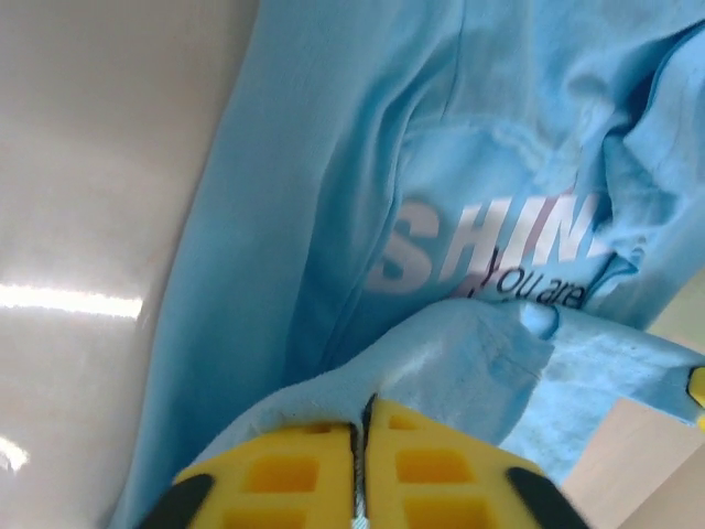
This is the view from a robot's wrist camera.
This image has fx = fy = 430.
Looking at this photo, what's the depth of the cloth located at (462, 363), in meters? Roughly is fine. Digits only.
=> 0.16
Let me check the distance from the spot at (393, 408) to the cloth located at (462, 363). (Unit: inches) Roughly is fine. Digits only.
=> 3
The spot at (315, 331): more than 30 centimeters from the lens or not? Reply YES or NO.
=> NO
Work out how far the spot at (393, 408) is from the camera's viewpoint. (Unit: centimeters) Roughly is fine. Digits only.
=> 9
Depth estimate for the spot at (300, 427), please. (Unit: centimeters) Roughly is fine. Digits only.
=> 8
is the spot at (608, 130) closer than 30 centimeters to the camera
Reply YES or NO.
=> YES
